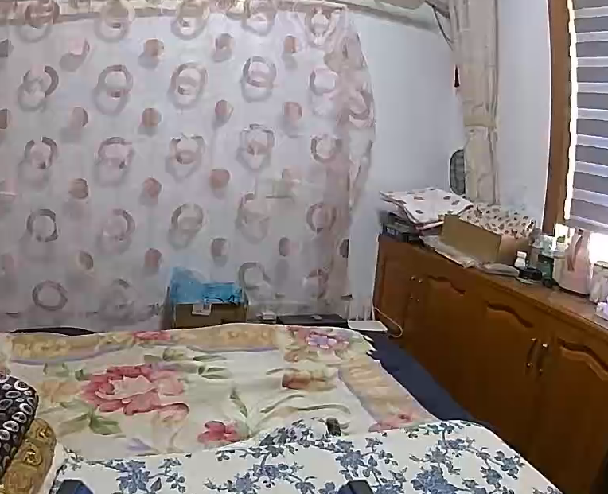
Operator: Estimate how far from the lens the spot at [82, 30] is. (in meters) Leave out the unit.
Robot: 1.80
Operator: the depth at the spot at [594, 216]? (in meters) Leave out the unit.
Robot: 1.79
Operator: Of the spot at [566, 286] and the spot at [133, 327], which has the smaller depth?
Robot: spot at [566, 286]
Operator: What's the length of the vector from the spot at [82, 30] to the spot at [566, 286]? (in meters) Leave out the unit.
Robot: 2.16
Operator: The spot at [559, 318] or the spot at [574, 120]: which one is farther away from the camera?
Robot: spot at [574, 120]
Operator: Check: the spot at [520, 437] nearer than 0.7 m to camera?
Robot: Nope.
